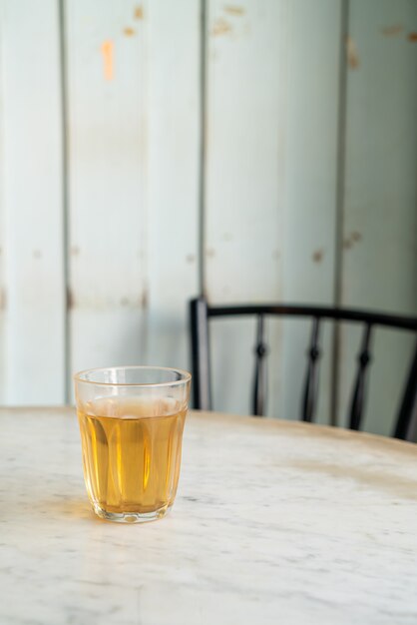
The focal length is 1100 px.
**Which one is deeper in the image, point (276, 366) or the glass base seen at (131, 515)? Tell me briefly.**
Point (276, 366) lies farther out.

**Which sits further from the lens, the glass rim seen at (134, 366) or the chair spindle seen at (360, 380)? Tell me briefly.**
The chair spindle is more distant.

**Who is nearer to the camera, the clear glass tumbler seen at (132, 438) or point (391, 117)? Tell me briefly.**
The clear glass tumbler seen at (132, 438), it seems.

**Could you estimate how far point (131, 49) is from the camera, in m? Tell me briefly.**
Estimated at 1.30 metres.

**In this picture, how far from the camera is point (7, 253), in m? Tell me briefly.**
Depth: 1.32 metres.

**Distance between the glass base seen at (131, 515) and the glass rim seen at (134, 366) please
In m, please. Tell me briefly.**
roughly 0.10 metres

